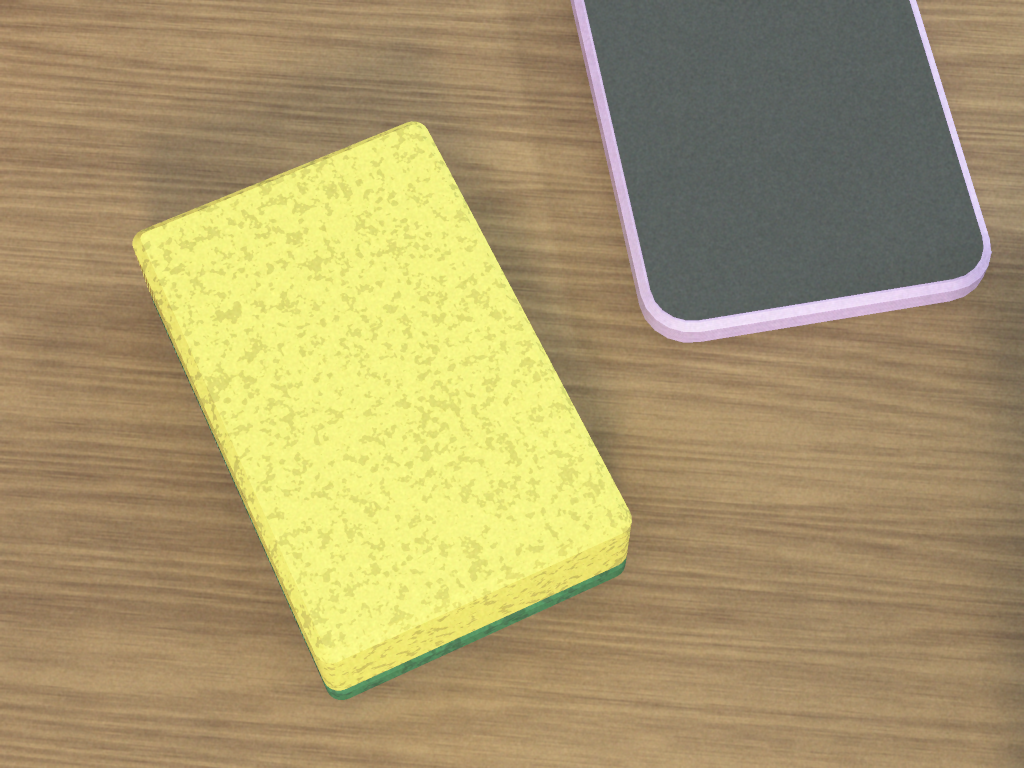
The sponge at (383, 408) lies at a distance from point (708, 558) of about 0.074 m.
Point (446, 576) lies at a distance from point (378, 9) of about 0.150 m.
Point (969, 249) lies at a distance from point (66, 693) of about 0.208 m.
